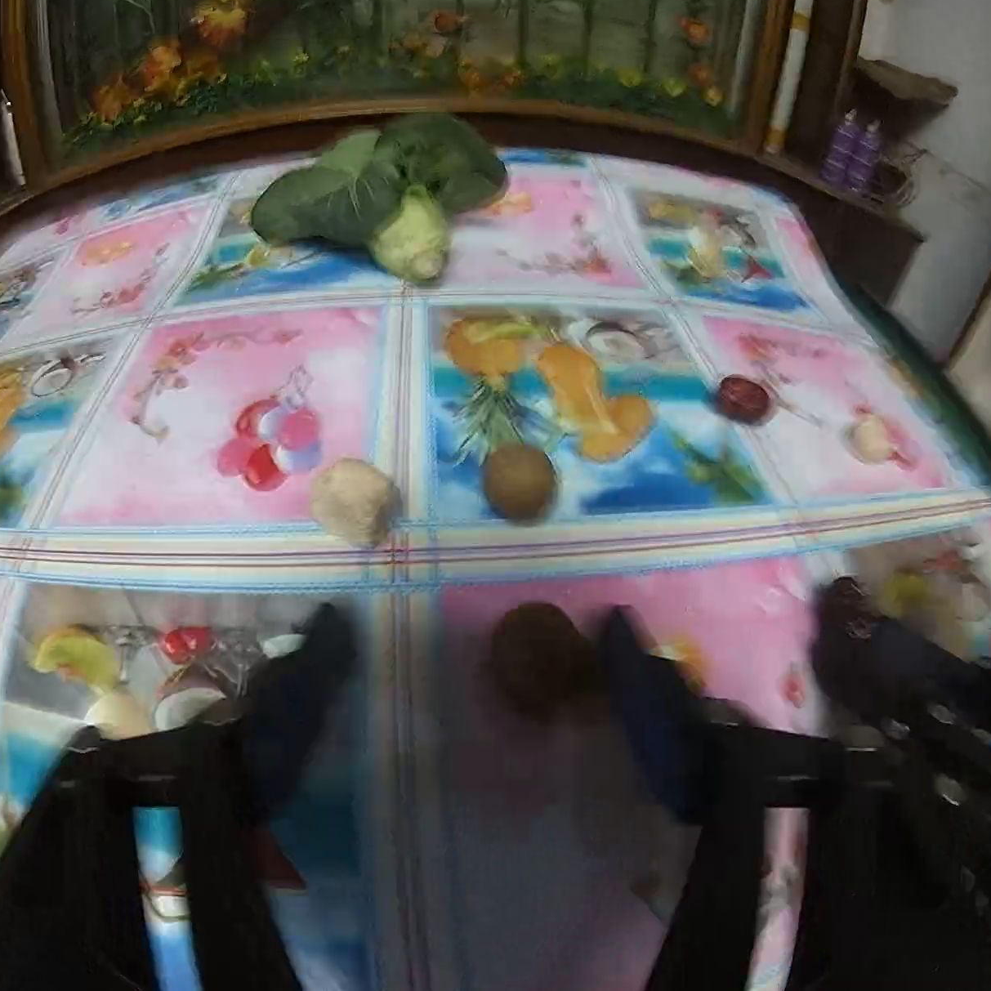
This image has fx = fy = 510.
Which one is deeper in the image, the small pale fruit at [869, 436] or the pale lumpy fruit at [354, 499]? the small pale fruit
Jaw opening for the pale lumpy fruit at [354, 499]? [mm] approx. 26mm
Looking at this photo, is the round brown fruit at [538, 658] or the leafy green vegetable farther from where the picture was taken? the leafy green vegetable
